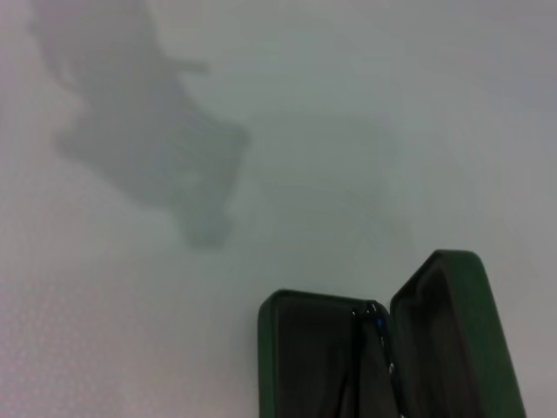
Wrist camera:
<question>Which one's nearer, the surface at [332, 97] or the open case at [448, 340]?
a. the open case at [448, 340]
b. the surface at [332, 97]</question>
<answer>a.</answer>
